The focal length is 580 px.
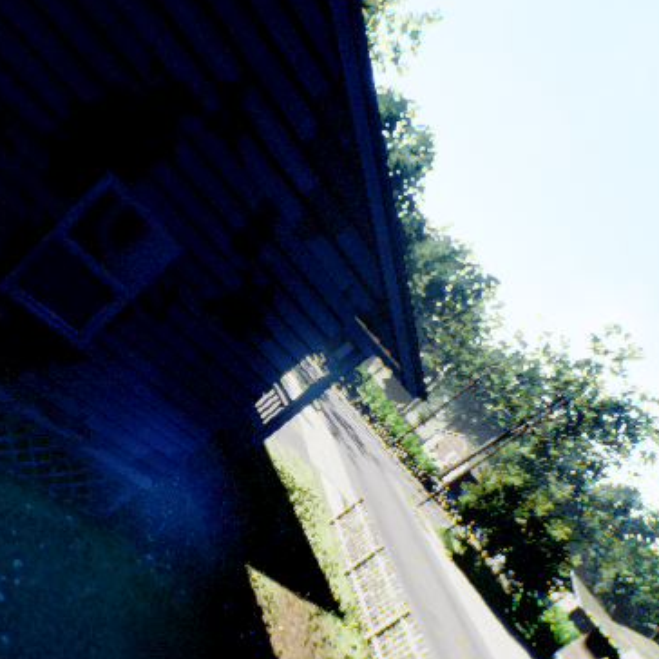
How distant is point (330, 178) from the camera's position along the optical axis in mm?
6296

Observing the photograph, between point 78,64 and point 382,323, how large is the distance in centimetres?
424

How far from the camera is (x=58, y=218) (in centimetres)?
539

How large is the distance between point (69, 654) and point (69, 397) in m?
2.78

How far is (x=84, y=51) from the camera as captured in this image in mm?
4932

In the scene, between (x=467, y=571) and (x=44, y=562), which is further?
(x=467, y=571)

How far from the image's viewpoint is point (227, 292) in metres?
6.43

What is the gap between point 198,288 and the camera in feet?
20.6

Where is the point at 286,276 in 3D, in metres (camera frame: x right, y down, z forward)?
(-0.51, -0.56, 6.62)

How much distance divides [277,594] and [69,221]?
8.10 m

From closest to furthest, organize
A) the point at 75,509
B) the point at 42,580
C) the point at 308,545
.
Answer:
the point at 42,580 < the point at 75,509 < the point at 308,545

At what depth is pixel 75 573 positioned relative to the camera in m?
6.15

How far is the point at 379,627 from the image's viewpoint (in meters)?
12.7

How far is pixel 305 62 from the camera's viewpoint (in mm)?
5688

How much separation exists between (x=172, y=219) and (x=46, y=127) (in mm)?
1346

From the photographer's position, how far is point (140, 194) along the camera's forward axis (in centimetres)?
560

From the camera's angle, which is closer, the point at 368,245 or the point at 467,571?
the point at 368,245

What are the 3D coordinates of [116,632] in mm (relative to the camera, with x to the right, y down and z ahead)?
(-2461, 3504, 5996)

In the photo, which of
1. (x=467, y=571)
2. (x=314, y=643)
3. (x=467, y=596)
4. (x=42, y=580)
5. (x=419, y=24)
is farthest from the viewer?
(x=419, y=24)

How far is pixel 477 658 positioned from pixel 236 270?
2163 cm

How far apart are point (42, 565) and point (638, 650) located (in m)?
45.1

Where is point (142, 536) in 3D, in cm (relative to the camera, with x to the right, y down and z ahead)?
(-276, 304, 790)

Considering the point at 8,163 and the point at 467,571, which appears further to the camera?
the point at 467,571
